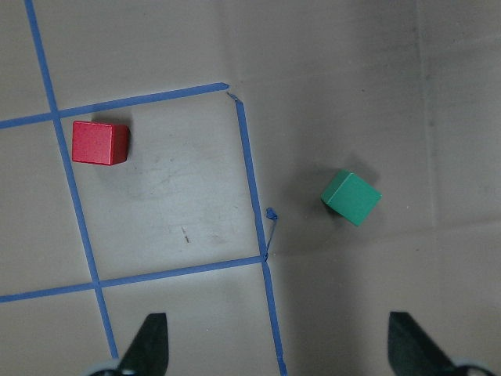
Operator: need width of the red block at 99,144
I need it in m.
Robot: That'd be about 0.067 m.
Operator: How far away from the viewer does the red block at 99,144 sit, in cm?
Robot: Its depth is about 43.1 cm.
